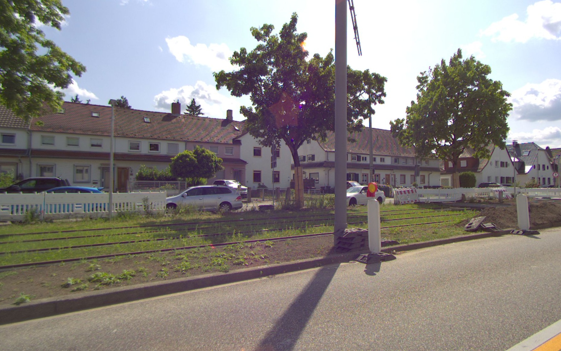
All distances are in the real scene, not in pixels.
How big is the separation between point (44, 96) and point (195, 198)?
26.1 ft

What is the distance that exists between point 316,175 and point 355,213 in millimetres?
28496

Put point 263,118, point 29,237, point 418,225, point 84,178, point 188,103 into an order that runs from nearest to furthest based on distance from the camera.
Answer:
point 29,237, point 418,225, point 263,118, point 84,178, point 188,103

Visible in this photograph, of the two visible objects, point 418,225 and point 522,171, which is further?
point 522,171

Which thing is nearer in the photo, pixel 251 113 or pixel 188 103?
pixel 251 113

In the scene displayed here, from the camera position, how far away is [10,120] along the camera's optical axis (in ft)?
84.4

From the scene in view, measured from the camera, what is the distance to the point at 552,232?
9.61 meters

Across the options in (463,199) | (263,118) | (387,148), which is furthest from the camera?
(387,148)

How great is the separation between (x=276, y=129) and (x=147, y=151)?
1823cm

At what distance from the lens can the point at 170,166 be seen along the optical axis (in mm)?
23480

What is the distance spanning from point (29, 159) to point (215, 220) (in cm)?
2275

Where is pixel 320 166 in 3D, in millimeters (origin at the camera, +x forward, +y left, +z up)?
(42388, -5378, 1227)

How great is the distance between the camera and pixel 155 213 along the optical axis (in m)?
13.1

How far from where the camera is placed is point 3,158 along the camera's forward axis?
81.9 ft

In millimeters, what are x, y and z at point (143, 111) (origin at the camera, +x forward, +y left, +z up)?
(34141, 14843, 6648)

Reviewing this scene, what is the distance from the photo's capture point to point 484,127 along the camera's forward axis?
83.8 ft

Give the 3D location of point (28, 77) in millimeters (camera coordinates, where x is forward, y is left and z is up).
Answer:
(14230, 11398, 4252)

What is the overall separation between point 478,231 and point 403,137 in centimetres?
2205

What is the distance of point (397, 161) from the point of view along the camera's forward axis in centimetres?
4952

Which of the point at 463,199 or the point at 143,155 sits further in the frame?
the point at 143,155

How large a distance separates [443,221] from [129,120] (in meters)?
30.2

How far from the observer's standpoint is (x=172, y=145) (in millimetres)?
31856

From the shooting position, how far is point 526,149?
66835mm
